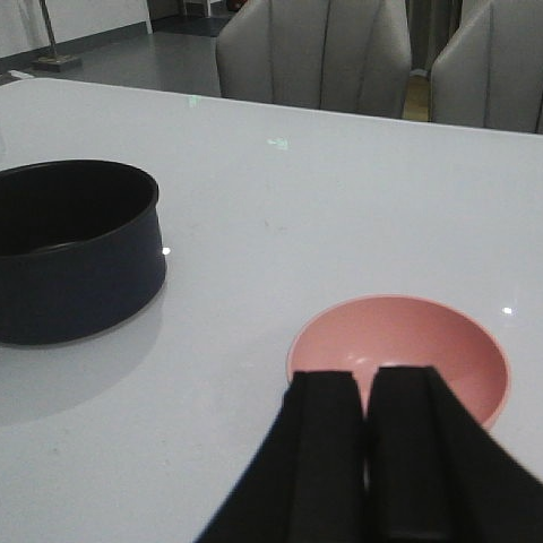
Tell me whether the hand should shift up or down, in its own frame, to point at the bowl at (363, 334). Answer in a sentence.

In the gripper's own frame, the vertical direction toward the bowl at (363, 334) is down.

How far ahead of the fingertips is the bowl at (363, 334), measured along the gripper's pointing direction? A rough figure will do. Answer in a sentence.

The gripper's remaining advance to be level with the bowl at (363, 334) is 10 inches.

